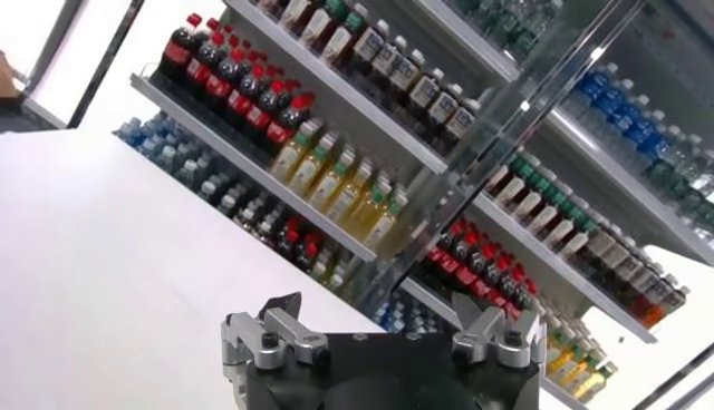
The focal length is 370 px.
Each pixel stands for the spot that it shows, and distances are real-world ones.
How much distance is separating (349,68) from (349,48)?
56mm

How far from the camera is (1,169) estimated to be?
386 mm

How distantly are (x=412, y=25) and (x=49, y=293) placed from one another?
1.27 metres

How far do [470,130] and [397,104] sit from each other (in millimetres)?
234

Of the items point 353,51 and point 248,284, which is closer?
point 248,284

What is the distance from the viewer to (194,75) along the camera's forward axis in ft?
3.41

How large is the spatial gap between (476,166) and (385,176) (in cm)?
33.5

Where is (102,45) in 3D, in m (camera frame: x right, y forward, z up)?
(-1.157, 1.622, 0.730)

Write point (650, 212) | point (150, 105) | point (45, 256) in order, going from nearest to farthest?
point (45, 256)
point (650, 212)
point (150, 105)

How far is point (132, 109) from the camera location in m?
1.55

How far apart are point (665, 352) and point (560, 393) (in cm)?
91.9

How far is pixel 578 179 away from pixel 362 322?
48.09 inches

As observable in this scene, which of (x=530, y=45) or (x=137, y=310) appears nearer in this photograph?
(x=137, y=310)

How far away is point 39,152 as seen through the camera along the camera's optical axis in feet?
1.45

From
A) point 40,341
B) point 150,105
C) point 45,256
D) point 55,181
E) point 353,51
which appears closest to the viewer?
point 40,341

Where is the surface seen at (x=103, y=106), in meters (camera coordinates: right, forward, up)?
(-1.102, 1.552, 0.436)

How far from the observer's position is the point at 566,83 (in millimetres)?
949

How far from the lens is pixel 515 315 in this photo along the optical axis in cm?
123.0

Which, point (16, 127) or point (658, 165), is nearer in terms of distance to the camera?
point (658, 165)

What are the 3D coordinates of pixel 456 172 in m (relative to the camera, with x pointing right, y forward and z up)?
(0.274, 1.042, 0.103)

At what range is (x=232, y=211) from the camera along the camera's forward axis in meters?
1.17

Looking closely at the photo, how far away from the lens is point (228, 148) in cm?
110.2

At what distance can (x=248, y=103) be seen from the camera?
1.07 metres
